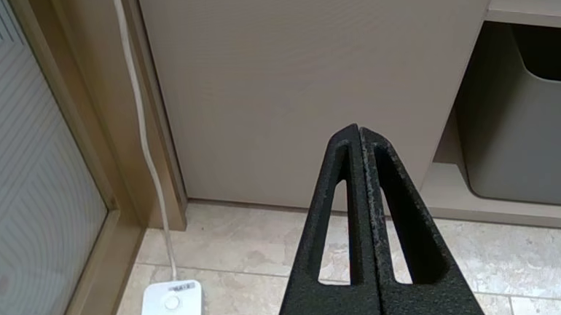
**Which is at less depth: the spot at (60, 270) or the spot at (137, 273)?
A) the spot at (60, 270)
B) the spot at (137, 273)**
A

**Which is at less depth: the spot at (492, 3) or the spot at (148, 136)?
A) the spot at (492, 3)
B) the spot at (148, 136)**
A

**Which is at less depth: the spot at (112, 254) or the spot at (201, 49)?
A) the spot at (112, 254)
B) the spot at (201, 49)**
B

**Tell me the distance from the camera to the spot at (221, 290).
A) 234.7 cm
B) 137.9 cm
C) 81.1 cm**
C

**For the log: distance between the spot at (492, 3) and the spot at (137, 273)?
A) 123.0 cm
B) 68.9 cm
C) 219.4 cm**
B

**What is the true 3D distance from the spot at (201, 49) to the spot at (221, 290)?
A) 40.7 cm
B) 58.5 cm**
A

**The spot at (148, 136) from the spot at (60, 270), distance?
A) 21.3 cm
B) 10.8 cm**
A

